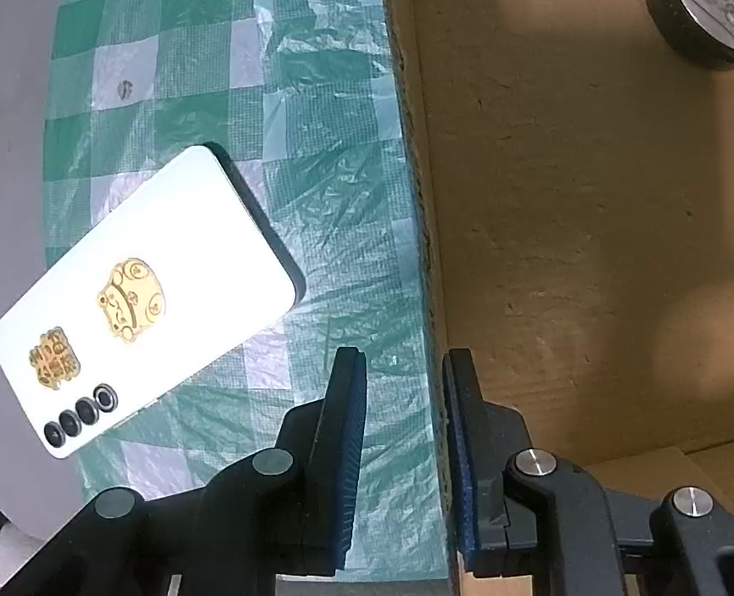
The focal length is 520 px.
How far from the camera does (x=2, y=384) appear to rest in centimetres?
22.3

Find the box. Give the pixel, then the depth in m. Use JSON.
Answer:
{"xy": [571, 152], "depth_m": 0.173}

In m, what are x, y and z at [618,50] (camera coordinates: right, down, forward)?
(0.096, -0.093, 0.165)

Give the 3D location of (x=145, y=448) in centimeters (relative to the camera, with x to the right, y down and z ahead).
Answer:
(-10.0, 7.0, 21.4)

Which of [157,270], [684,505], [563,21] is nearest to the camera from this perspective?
[684,505]

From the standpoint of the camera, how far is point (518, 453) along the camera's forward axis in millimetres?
82

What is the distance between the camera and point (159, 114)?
0.636 ft

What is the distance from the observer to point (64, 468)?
0.731 feet

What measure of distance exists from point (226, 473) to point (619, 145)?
170 mm

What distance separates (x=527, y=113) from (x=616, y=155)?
0.04 m

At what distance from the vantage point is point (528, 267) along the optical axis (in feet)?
0.59

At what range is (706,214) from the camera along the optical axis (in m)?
0.17

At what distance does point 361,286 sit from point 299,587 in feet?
0.48

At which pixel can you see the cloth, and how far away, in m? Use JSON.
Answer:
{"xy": [198, 13], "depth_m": 0.186}

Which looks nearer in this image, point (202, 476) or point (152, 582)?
point (152, 582)

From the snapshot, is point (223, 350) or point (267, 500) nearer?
point (267, 500)

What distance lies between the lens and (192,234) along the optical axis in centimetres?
19.3

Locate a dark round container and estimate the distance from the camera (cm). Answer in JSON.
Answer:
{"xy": [678, 13], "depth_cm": 14.1}

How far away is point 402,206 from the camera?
186 mm

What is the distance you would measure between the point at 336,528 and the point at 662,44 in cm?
20.0
